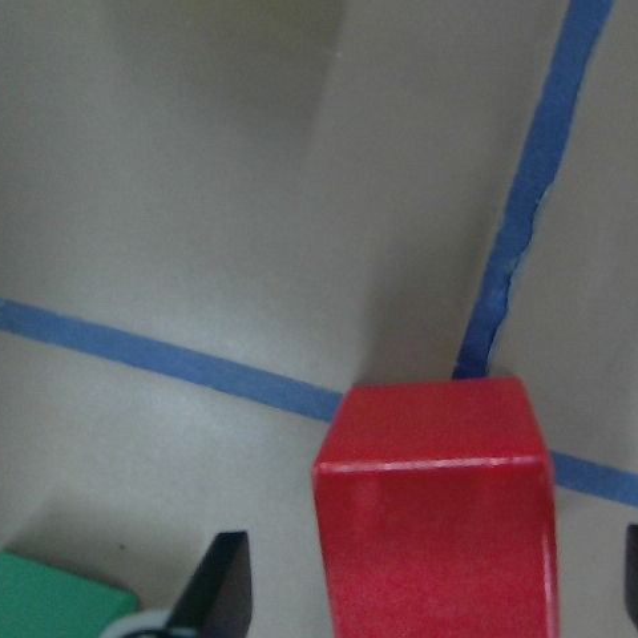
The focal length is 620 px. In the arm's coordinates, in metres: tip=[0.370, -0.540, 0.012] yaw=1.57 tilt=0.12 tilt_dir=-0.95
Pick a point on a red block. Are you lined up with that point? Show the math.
Red block: pixel (432, 520)
Going straight down, the gripper lands at: (433, 541)
Error right in the picture ≈ 0.001 m
Error up in the picture ≈ 0.023 m
Picture right, in the arm's axes = (cos(yaw), sin(yaw)) = (cos(1.57), sin(1.57)) = (0.001, 1.000)
Picture up, in the arm's axes = (-sin(yaw), cos(yaw)) = (-1.000, 0.001)
Move = error right · picture right + error up · picture up = 0.001 · (0.001, 1.000) + 0.023 · (-1.000, 0.001) = (-0.023, 0.001) m
New position = tip + move = (0.370, -0.540) + (-0.023, 0.001) = (0.347, -0.539) m
Distance to move = √((-0.023)² + 0.001²) = 0.023 m
Lined up (within 0.02 m)? 0.023 ≥ 0.02, so no
